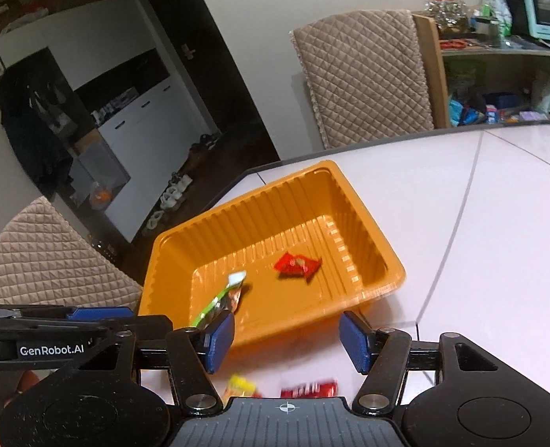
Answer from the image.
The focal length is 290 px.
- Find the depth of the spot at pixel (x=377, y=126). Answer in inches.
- The camera is 39.9 in from the spot at pixel (x=377, y=126).
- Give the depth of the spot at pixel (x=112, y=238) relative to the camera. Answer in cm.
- Maybe 202.0 cm.
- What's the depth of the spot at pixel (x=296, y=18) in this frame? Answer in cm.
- Maybe 99.6 cm.
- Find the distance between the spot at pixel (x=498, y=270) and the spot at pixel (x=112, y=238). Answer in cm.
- Just about 231.1 cm.
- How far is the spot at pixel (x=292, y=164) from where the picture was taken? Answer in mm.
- Looks like 547 mm.
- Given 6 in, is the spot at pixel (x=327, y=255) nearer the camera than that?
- No
